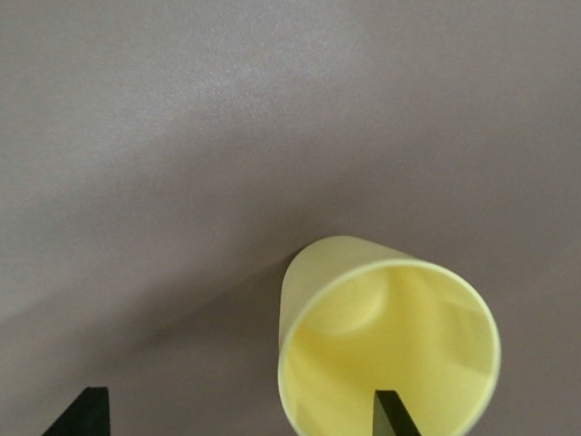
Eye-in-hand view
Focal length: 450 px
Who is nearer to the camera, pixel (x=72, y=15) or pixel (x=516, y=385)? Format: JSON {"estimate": "pixel (x=72, y=15)"}
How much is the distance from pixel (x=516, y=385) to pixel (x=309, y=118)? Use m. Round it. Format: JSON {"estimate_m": 0.19}
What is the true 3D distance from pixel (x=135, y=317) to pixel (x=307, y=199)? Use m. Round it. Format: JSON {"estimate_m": 0.10}
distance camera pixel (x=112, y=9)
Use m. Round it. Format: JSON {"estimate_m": 0.19}
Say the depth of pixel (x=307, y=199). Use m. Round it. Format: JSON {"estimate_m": 0.22}
